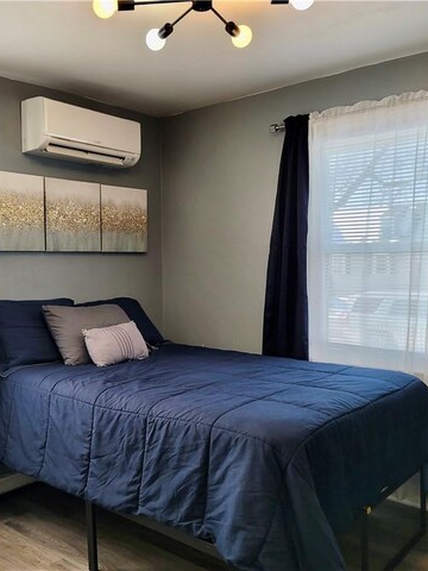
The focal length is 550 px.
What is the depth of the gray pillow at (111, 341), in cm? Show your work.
Endpoints: (86, 350), (144, 339)
Real size ≈ 33.6 cm
Size in the image = √((144 - 86)² + (350 - 339)²) = 59 px
Distance = focal length · real size / size in the image = 550 · 33.6 / 59 = 313.2 cm
